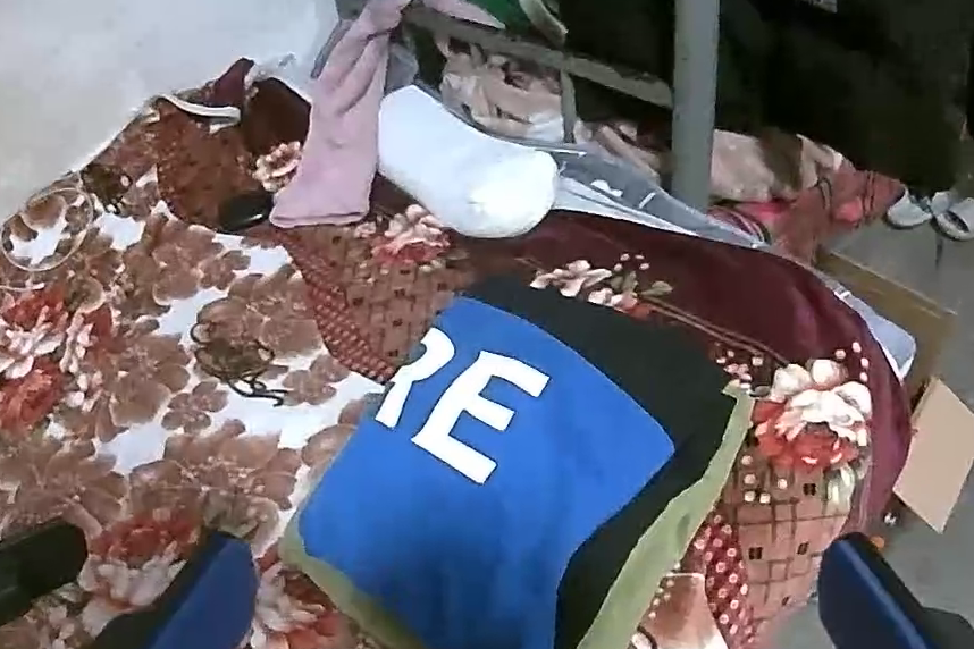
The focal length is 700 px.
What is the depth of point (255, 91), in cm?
112.7
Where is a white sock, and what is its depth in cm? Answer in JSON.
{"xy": [487, 186], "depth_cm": 86.9}
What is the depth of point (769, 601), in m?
0.570
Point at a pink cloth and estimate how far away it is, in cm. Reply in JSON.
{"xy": [329, 191], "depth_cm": 101.2}
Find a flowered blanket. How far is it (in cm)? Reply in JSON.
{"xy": [153, 380], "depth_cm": 81.2}
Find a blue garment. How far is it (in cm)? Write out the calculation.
Location: (500, 447)
Opposite edges: (408, 629), (587, 361)
Apparent size = sqrt((587 - 408)^2 + (629 - 361)^2) = 322 px
Actual size: about 24.7 cm
Distance = focal length * actual size / apparent size = 700 * 24.7 / 322 = 53.7 cm
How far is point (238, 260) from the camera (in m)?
0.973
